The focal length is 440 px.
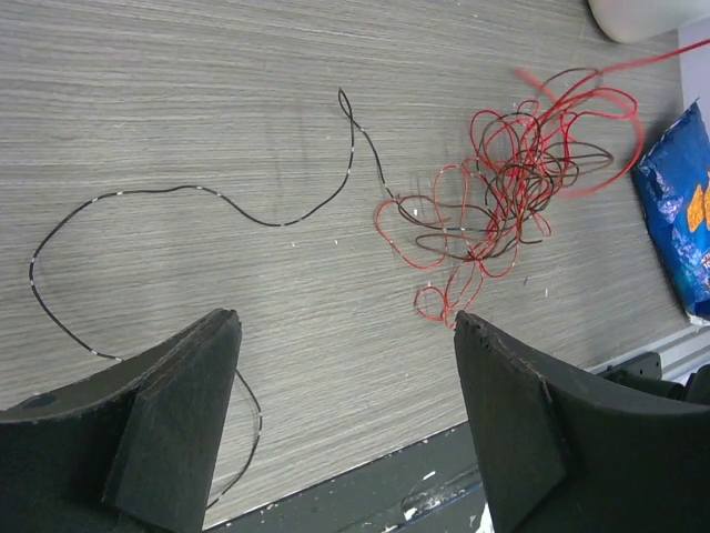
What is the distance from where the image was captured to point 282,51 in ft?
1.006

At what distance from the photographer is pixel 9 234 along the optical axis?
0.226m

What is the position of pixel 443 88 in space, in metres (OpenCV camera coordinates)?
(0.077, -0.160, 0.384)

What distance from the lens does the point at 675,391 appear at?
440mm

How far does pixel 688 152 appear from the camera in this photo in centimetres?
54.5

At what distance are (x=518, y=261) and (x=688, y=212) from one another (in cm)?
28.8

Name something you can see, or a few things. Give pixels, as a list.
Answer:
- hair-thin black cable (266, 223)

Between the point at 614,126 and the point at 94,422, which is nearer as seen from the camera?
the point at 94,422

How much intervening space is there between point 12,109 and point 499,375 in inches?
10.71

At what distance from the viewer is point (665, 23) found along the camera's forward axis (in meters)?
0.471

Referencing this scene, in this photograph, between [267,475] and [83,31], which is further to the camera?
[267,475]

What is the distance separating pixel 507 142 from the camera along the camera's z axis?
1.393 ft

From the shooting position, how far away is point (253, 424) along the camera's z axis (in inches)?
11.41

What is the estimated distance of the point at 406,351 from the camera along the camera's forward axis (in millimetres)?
356

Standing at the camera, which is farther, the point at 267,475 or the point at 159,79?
the point at 267,475

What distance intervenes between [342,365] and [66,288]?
0.184 metres

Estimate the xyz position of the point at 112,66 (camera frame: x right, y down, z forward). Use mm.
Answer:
(-143, -119, 252)

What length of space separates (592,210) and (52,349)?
52.1 centimetres
